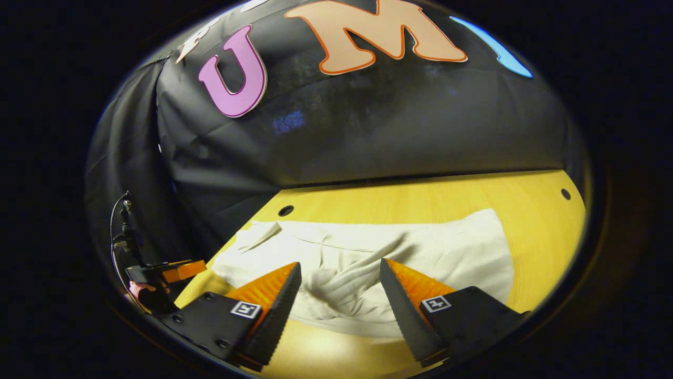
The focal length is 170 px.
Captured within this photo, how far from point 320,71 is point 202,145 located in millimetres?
525

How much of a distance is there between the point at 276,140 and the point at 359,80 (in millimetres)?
296

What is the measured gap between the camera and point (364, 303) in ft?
0.63

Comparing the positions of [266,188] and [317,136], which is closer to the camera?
[317,136]

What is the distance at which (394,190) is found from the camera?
16.69 inches

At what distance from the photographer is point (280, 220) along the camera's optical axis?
450 millimetres

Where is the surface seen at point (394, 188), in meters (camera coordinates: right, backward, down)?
(0.151, -0.433, -0.017)

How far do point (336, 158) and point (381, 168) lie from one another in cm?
12.5

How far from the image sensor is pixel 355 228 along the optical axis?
1.121 feet

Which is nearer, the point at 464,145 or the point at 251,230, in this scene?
the point at 464,145

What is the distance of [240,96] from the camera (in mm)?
341

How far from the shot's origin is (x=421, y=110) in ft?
0.97

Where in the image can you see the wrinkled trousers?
(368, 263)

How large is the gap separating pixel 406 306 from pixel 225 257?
1.544 feet

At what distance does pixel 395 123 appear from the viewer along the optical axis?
0.34 metres

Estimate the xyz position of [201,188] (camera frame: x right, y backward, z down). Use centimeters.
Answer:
(-61.9, -58.7, -2.8)

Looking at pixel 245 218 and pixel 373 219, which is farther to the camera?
pixel 245 218

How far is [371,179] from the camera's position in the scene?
0.51 meters
